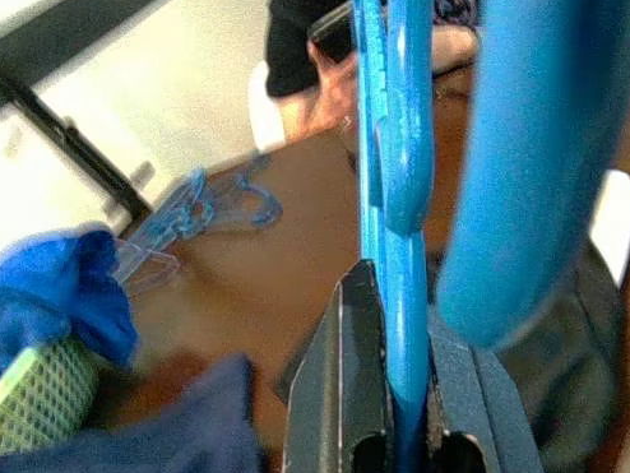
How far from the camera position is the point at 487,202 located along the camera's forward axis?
0.048 metres

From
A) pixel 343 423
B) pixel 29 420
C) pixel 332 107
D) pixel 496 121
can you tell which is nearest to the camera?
pixel 496 121

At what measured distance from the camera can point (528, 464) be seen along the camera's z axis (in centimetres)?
6.5

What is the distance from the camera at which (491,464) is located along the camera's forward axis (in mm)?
62

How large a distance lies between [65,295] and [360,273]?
0.458m

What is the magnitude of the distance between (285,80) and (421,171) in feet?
2.936

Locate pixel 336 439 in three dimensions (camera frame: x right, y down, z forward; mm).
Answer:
(3, 25, 65)

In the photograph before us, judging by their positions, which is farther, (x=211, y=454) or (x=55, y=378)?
(x=55, y=378)

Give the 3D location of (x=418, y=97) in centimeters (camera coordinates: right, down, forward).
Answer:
(1.3, -1.8, 6.3)

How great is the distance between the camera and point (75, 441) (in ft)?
1.236

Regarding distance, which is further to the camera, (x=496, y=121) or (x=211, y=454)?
(x=211, y=454)

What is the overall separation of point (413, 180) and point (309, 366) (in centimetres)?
3.3

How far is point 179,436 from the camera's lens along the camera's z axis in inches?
15.19

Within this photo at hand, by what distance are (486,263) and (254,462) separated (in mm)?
305

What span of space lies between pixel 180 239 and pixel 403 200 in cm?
70.3

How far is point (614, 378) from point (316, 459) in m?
0.202

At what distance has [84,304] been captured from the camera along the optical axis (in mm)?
503

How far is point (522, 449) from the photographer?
6.6 cm

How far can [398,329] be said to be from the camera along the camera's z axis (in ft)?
0.235

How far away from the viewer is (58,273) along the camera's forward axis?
19.20 inches

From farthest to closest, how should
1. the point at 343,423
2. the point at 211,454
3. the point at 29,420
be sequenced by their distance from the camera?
the point at 29,420 > the point at 211,454 > the point at 343,423

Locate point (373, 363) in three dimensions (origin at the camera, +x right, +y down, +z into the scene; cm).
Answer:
(0.8, 1.8, 7.3)

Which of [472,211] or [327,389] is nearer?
[472,211]
